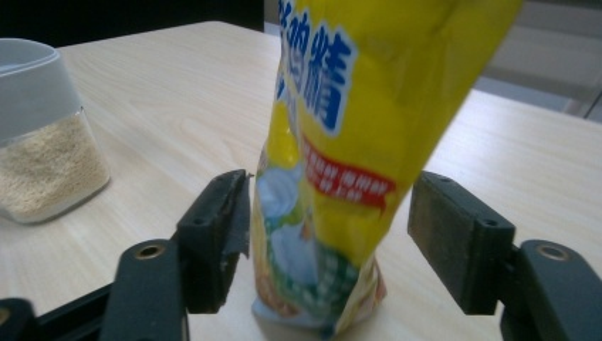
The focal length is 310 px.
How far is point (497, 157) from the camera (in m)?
0.301
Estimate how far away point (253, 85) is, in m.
0.421
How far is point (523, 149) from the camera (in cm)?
31.1
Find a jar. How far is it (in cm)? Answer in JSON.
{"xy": [53, 166], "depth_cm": 21.2}
